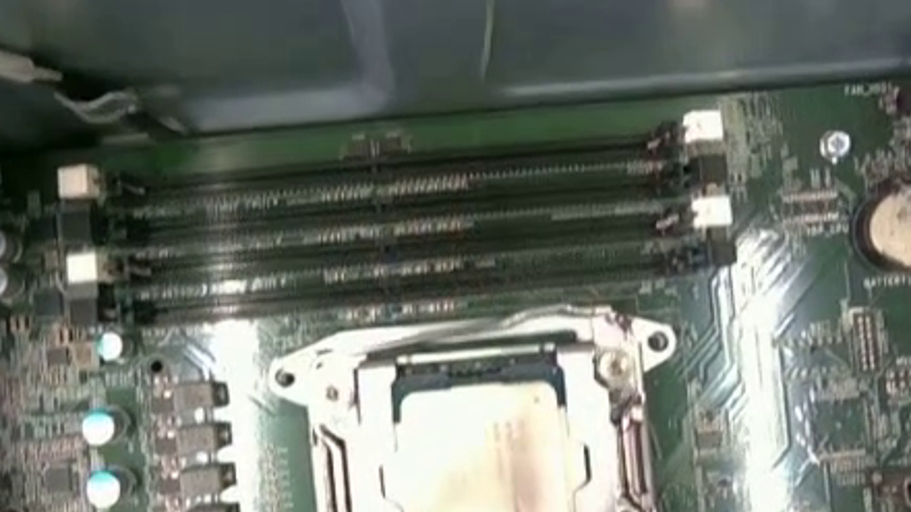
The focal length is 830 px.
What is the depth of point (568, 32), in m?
0.172
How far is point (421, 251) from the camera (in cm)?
20.6
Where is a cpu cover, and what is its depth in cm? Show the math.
Pixel: (365, 392)
Edges: (315, 487), (649, 456)
Size in pixels = sqrt((649 - 315)^2 + (487 - 456)^2) = 335 px
Real size: about 8.2 cm
Distance from the camera = focal length * real size / size in pixels = 830 * 8.2 / 335 = 20.3 cm
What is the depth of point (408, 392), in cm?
20.2
